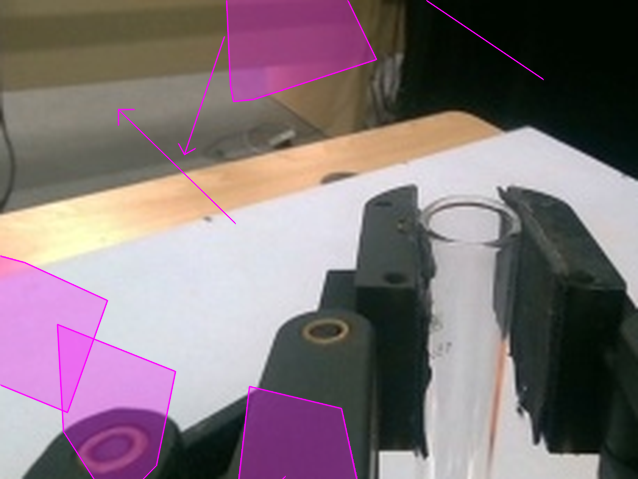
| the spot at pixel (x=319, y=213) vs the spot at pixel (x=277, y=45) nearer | The spot at pixel (x=319, y=213). |
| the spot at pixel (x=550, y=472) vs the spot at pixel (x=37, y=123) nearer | The spot at pixel (x=550, y=472). |
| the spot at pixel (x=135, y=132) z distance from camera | 6.7 feet. |
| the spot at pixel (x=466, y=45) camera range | 4.8 feet. |
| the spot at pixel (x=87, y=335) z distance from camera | 1.1 feet. |
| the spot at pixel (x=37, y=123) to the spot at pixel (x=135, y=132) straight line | 1.0 feet. |
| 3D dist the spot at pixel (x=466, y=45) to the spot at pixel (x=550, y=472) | 4.4 feet. |
